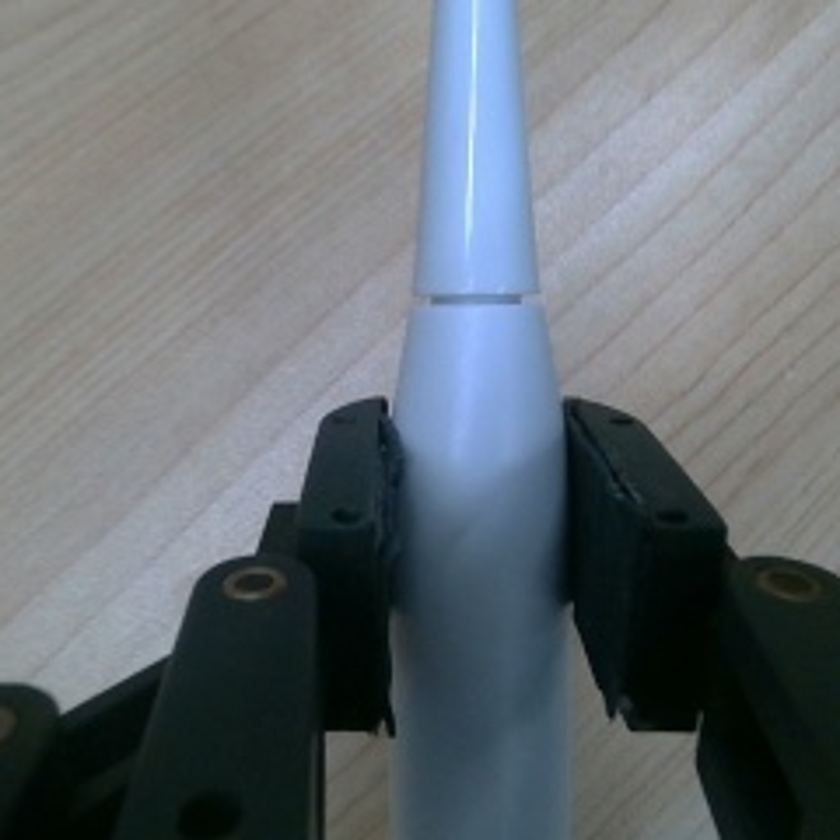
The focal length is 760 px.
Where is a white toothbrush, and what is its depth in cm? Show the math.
Location: (477, 526)
Edges: (393, 420), (561, 420)
Span in pixels = 561 - 393 = 168 px
Real span ≈ 2.1 cm
Depth = focal length * real span / span in pixels = 760 * 2.1 / 168 = 9.5 cm
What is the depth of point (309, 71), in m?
0.152
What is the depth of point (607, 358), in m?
0.143
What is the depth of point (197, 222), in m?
0.151
